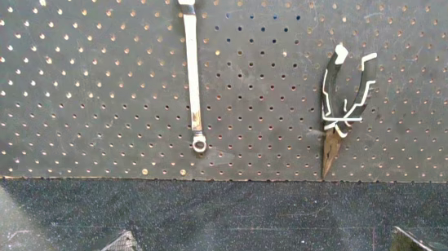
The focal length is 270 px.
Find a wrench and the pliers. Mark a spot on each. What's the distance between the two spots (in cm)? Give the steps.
Wrench: pixel (194, 88), depth ~ 31.7 cm
Pliers: pixel (341, 112), depth ~ 33.8 cm
Gap in the image plane ~ 18.5 cm
Depth gap = 33.8 - 31.7 = 2.1 cm
Distance = sqrt(gap in the image plane**2 + depth gap**2) = sqrt(18.5**2 + 2.1**2) = 18.6 cm
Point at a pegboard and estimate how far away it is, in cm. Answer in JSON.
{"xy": [95, 113], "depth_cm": 33.4}
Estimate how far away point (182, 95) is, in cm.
32.5
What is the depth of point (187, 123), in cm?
34.0
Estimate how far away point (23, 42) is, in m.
0.300
